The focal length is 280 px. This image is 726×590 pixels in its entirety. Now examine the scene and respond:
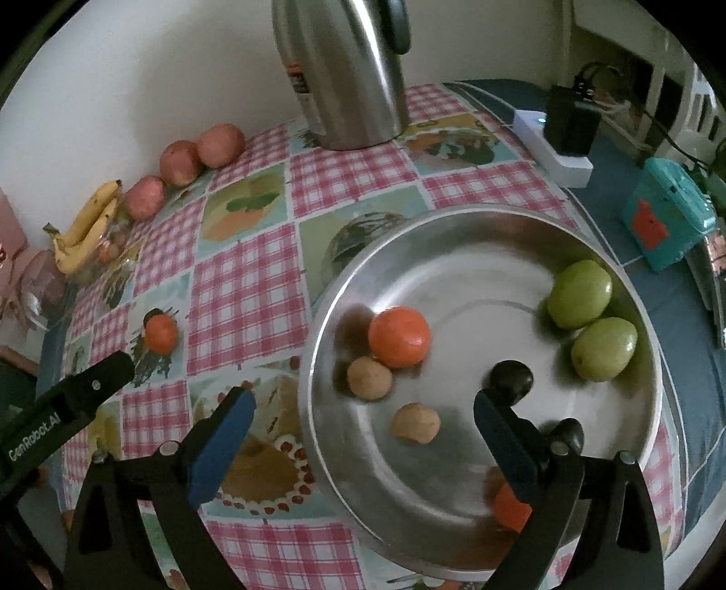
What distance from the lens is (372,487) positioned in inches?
5.34

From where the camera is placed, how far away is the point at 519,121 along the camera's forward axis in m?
0.226

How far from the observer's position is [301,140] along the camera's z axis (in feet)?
1.043

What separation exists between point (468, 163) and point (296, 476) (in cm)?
30.5

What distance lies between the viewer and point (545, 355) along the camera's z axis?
0.153m

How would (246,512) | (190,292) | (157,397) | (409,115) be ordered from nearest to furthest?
(246,512), (157,397), (190,292), (409,115)

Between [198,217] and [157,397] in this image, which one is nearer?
[157,397]

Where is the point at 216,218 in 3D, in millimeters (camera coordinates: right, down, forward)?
(-169, -108, 279)

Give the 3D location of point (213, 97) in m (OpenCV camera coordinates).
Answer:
(-0.225, -0.327, 0.285)

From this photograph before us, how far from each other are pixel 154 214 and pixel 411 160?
1.317 feet

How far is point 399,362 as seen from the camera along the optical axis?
6.03 inches

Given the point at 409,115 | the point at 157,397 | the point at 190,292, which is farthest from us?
the point at 409,115

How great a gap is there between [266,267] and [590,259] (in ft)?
0.848

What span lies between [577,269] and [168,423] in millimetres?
340

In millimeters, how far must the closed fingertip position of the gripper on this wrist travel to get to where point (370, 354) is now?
49

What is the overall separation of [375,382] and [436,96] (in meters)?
0.398

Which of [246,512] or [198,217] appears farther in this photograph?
[198,217]

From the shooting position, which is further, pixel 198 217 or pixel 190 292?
pixel 198 217

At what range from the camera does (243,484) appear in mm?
160

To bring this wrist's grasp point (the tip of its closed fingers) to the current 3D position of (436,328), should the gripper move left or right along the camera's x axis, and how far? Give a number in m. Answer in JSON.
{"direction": "right", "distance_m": 0.048}

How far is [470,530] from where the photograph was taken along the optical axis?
11.6cm

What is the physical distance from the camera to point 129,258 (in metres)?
0.311

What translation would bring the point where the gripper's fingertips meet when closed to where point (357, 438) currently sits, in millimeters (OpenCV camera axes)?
(-3, 39, 24)

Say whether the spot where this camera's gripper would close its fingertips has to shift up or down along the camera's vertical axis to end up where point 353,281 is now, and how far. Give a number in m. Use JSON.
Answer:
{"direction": "up", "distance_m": 0.055}

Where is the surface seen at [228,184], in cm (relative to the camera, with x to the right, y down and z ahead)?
(-17.5, -16.6, 30.7)

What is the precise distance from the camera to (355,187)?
0.810ft

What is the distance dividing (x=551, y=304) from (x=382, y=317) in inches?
4.39
